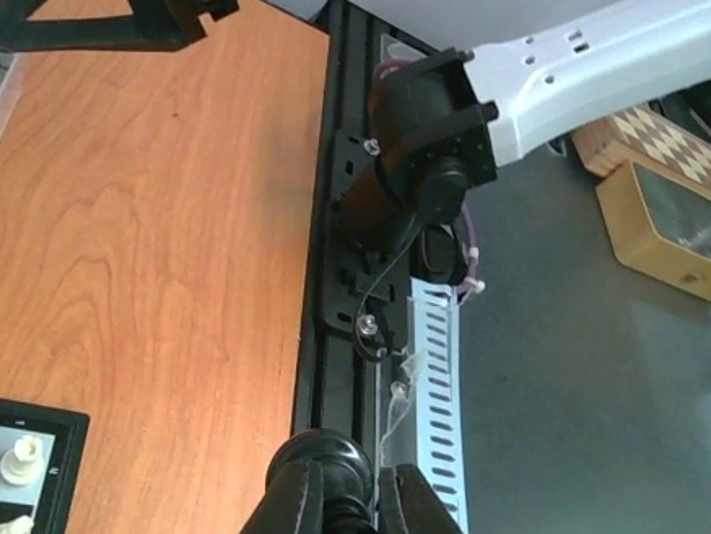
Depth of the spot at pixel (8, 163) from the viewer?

About 0.380 m

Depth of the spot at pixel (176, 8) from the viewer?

About 0.251 m

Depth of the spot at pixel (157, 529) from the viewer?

About 0.313 m

